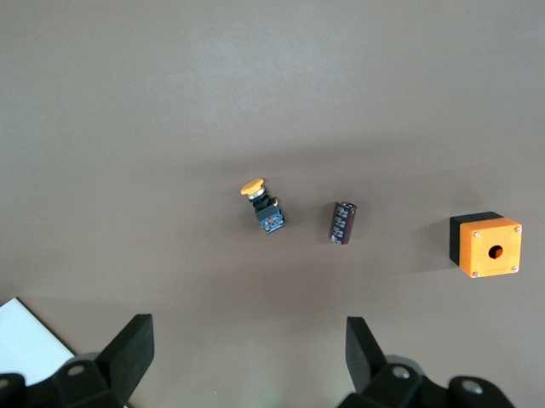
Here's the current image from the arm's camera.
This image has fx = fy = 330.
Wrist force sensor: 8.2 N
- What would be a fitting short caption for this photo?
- Small parts on a plain grey surface
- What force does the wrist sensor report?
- 8.2 N
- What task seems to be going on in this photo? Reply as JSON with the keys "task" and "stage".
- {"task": "picking up small parts from a flat surface", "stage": "gripper open, nothing held yet"}
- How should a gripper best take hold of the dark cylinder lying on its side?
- Gently, across its curved sides
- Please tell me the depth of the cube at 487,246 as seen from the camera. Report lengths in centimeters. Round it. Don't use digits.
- Forty-seven centimetres
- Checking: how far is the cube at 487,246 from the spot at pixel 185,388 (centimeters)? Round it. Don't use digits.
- Fifty-eight centimetres
